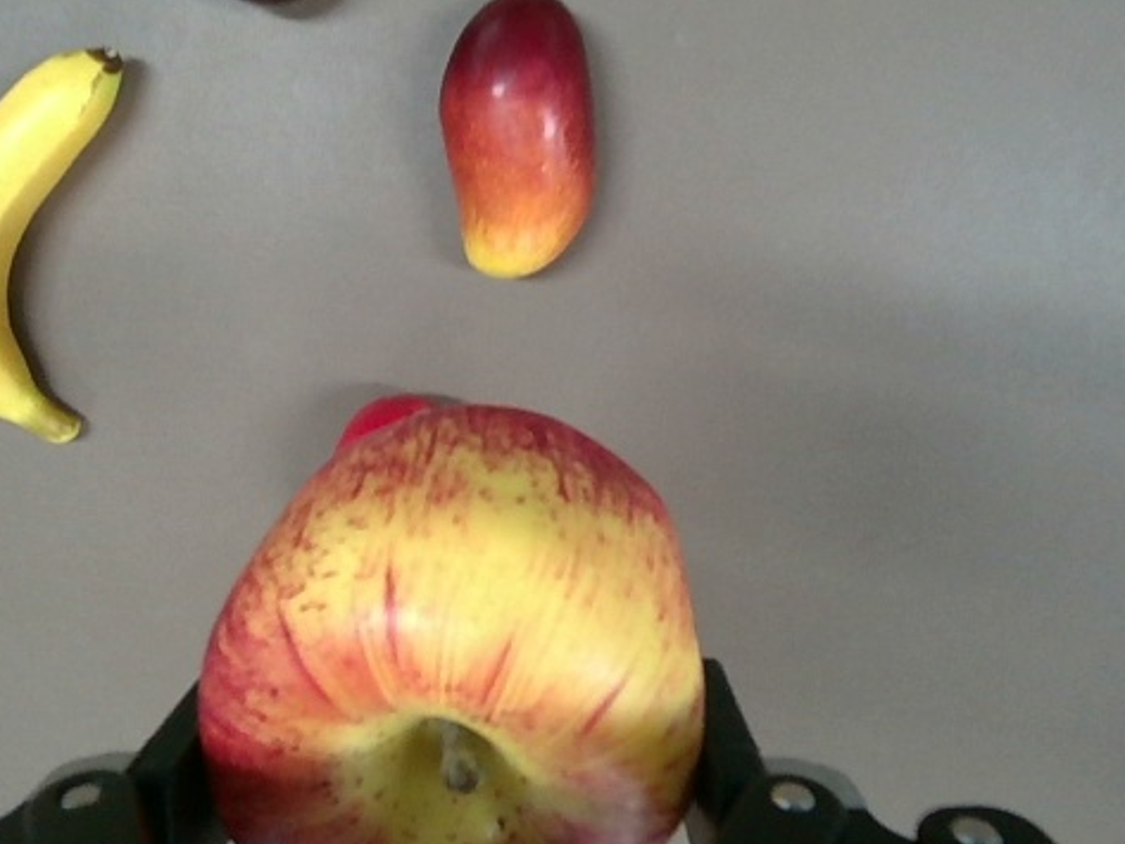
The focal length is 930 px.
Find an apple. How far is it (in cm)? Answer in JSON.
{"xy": [450, 681], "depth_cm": 11.2}
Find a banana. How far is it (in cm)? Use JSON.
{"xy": [27, 141], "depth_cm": 40.9}
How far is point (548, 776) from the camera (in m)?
0.118
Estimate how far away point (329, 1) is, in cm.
42.6
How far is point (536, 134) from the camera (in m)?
0.382
